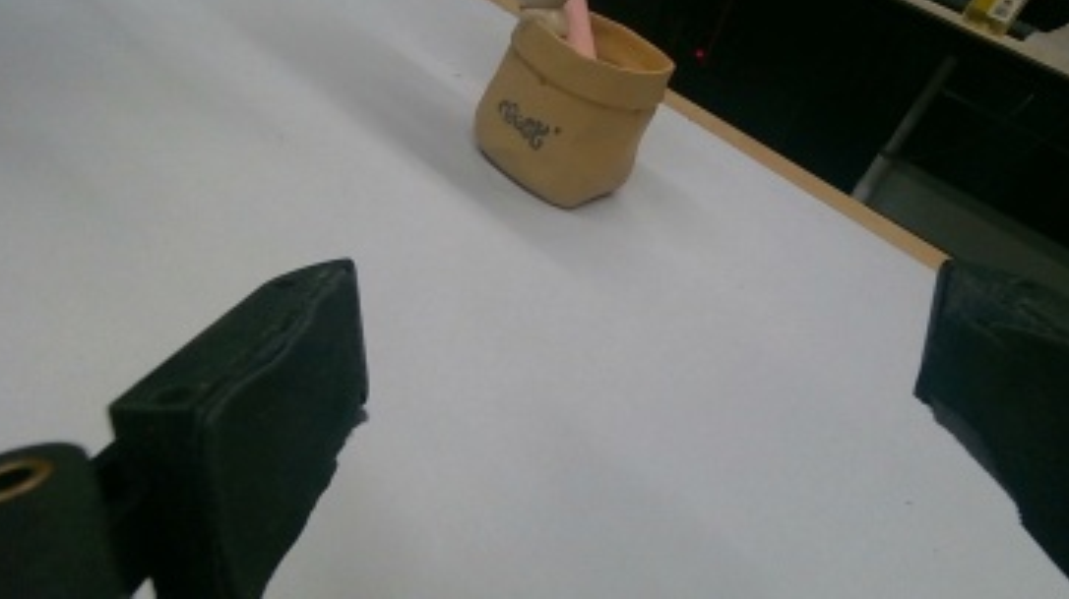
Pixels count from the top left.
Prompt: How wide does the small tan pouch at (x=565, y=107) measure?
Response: It measures about 7.5 centimetres.

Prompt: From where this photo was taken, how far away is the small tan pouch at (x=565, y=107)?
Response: The small tan pouch at (x=565, y=107) sits about 29.2 centimetres away.

